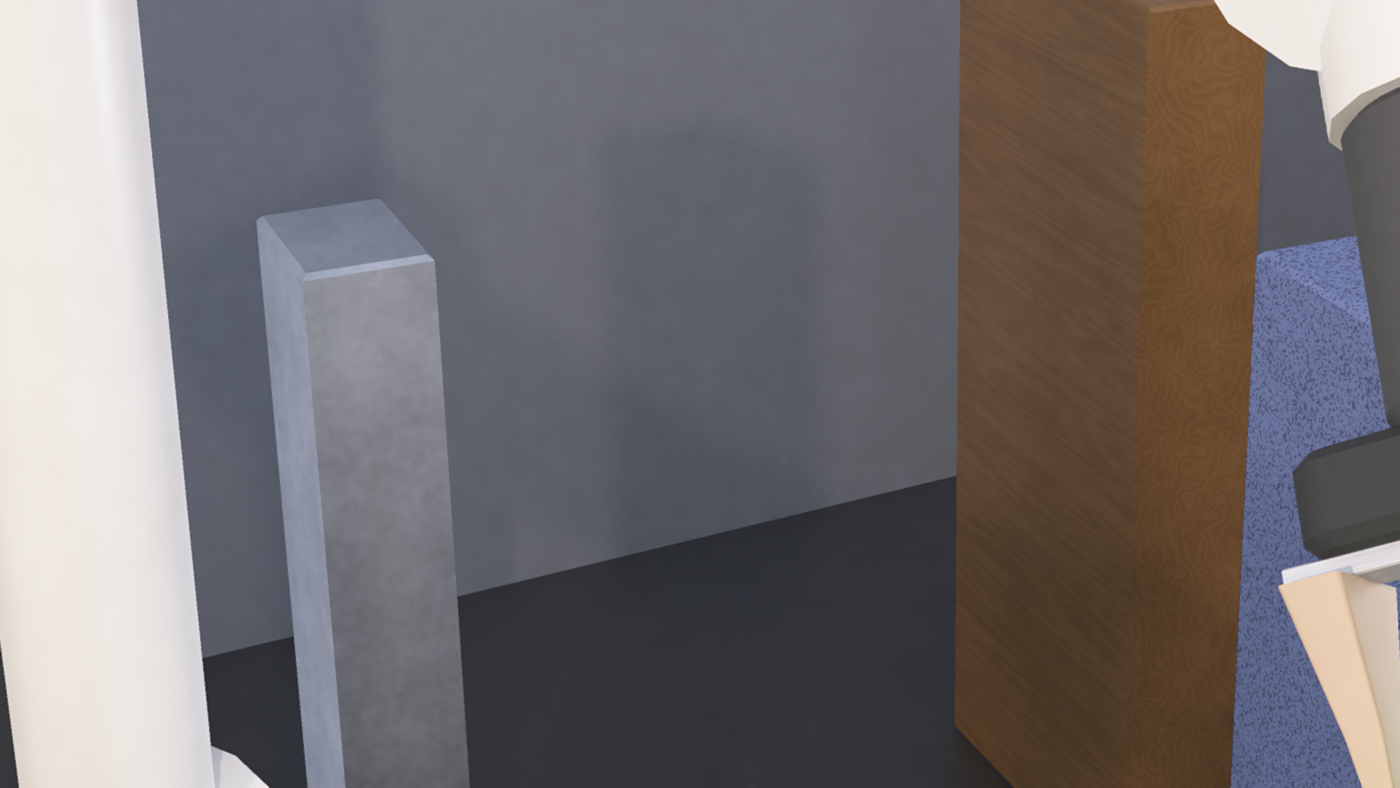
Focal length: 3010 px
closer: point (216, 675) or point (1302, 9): point (1302, 9)
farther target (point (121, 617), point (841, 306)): point (841, 306)
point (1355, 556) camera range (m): 0.74
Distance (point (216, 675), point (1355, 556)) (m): 2.93
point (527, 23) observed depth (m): 3.51
